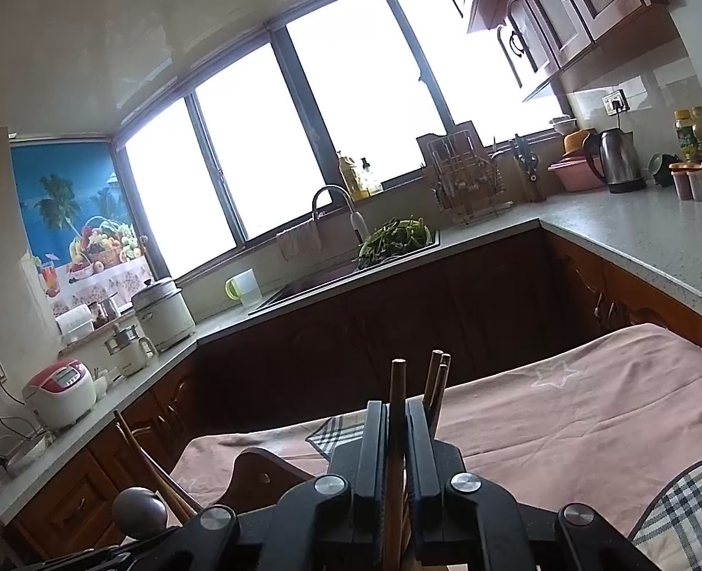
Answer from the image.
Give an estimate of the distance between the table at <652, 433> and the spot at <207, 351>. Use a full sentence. Going straight from the table at <652, 433> to the spot at <207, 351> covers 61.2 inches.
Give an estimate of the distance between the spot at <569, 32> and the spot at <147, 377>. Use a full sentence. Going straight from the spot at <569, 32> to the spot at <147, 377> covers 71.3 inches.
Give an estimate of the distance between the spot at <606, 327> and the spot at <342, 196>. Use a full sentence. Going straight from the spot at <606, 327> to the spot at <342, 196> covers 52.1 inches.
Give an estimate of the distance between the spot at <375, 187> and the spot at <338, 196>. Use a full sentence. Going straight from the spot at <375, 187> to the spot at <338, 196> covers 7.3 inches.
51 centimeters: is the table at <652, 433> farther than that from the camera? nope
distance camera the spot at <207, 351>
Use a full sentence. The camera sees the spot at <207, 351> at a depth of 58.9 inches.
